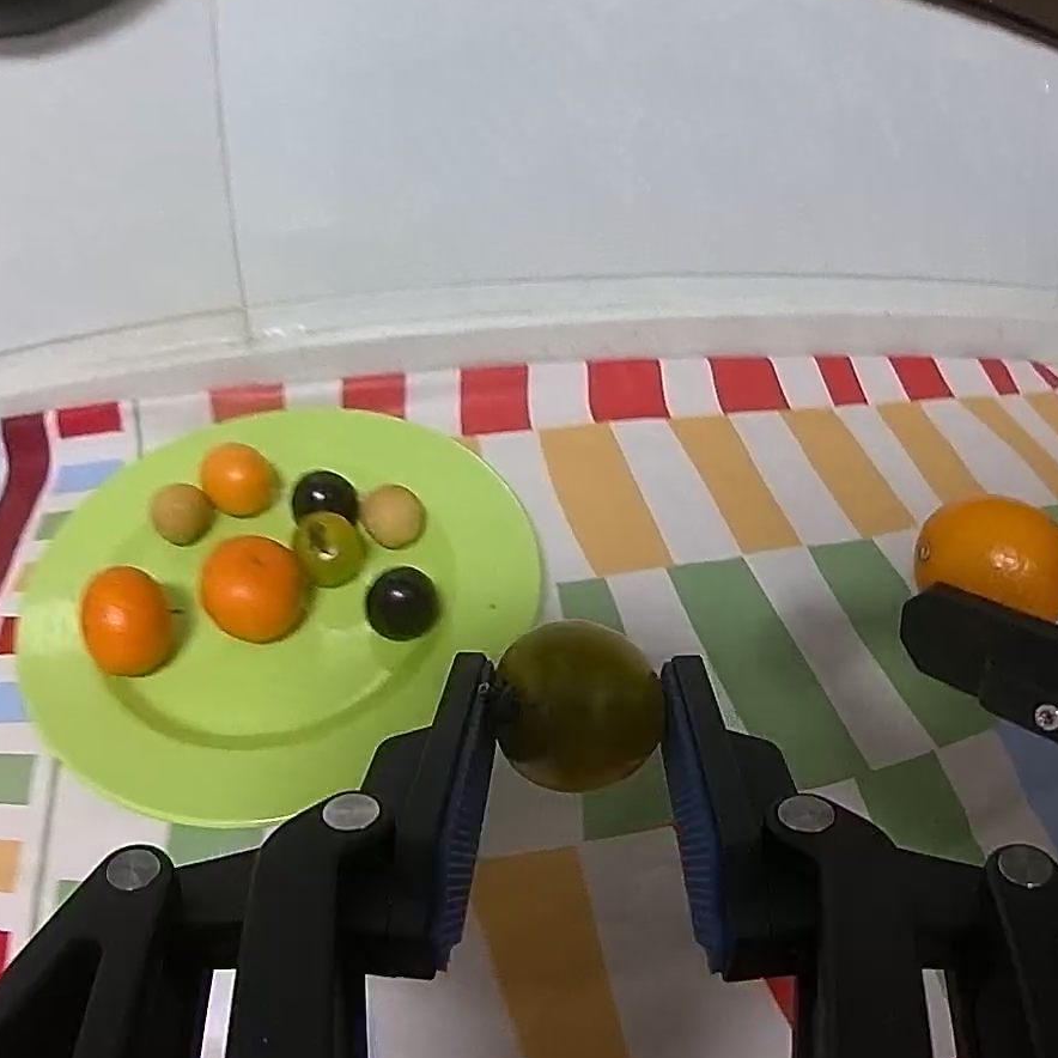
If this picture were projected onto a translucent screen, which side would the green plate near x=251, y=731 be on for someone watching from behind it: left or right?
Right
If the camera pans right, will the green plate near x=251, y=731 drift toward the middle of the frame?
No
